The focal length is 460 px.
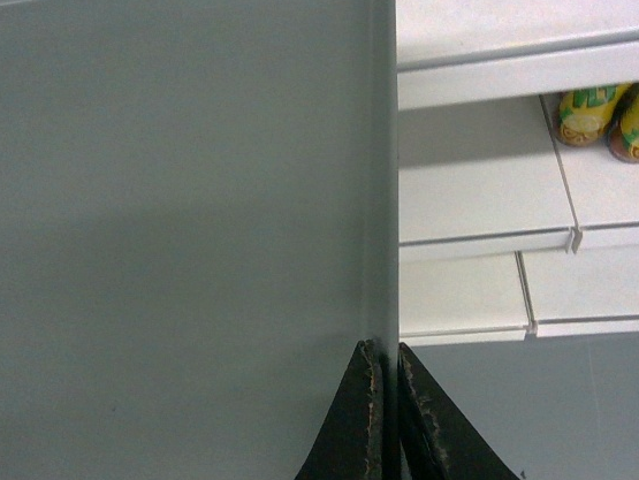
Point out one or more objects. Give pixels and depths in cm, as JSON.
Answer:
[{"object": "tray", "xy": [167, 198], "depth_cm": 14.1}]

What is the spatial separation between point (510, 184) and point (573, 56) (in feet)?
1.046

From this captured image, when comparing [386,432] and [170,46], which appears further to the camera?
[170,46]

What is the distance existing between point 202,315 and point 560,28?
0.297 m

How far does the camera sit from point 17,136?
16.7 cm

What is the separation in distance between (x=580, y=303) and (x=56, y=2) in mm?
773

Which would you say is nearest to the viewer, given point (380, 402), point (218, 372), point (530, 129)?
point (380, 402)

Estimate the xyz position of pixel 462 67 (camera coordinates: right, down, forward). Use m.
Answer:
(0.093, -0.112, 0.298)

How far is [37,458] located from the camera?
4.49 inches

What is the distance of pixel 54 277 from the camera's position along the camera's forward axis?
0.137 metres

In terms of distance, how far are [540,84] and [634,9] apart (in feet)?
0.235

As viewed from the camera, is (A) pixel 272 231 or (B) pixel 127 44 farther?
(B) pixel 127 44

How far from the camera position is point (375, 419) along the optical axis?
0.073m

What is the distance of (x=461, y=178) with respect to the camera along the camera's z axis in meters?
0.613

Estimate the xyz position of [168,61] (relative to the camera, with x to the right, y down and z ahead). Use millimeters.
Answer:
(-54, -64, 167)

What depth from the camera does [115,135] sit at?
15.7 centimetres

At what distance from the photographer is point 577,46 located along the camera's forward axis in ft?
0.950

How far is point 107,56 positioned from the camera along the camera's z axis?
0.175 m
